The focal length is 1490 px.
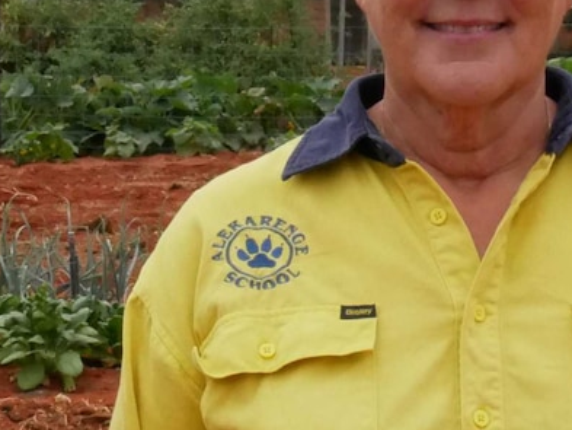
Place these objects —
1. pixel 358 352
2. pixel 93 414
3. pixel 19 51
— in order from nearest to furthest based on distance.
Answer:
pixel 358 352 → pixel 93 414 → pixel 19 51

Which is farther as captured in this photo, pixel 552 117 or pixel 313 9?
pixel 313 9

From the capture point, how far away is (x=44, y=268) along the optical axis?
6768 millimetres

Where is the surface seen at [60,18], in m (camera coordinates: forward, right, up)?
(16.86, -2.57, 2.24)

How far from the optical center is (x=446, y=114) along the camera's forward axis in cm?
202

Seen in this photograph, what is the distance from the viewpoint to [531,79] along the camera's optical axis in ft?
6.65

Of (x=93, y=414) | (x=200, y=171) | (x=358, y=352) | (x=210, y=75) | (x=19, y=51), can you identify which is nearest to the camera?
(x=358, y=352)

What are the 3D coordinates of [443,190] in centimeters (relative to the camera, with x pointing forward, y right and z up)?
(199, 21, 3)

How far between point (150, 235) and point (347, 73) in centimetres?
887

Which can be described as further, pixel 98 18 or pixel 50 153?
pixel 98 18

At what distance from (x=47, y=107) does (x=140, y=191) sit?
10.1 feet

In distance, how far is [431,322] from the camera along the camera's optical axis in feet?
6.14

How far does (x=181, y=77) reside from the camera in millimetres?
13781

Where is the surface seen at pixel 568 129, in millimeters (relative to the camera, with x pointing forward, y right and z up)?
(1993, 379, 115)

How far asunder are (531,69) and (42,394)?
4.16m

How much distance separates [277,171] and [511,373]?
1.37ft

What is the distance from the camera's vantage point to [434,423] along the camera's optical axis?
72.1 inches

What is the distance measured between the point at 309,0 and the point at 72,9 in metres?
2.86

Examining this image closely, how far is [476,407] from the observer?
6.00ft

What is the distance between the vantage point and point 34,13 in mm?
16921

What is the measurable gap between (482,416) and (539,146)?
1.43ft

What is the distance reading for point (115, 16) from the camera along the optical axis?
16.3m

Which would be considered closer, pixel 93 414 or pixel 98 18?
pixel 93 414
